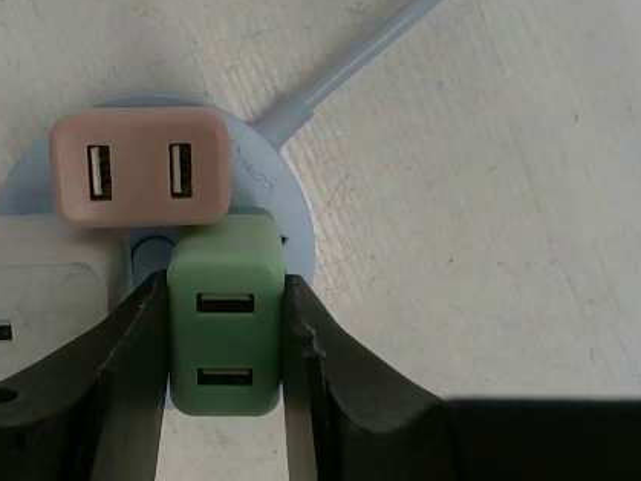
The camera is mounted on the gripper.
What's the minimum gripper opening that fits around the pink charger (m)? No need to be exact. 0.03 meters
Can you estimate how long the pink charger is (m)? No need to be exact. 0.04 meters
For this image, determine the depth of the pink charger. (Unit: m) No need to be exact. 0.13 meters
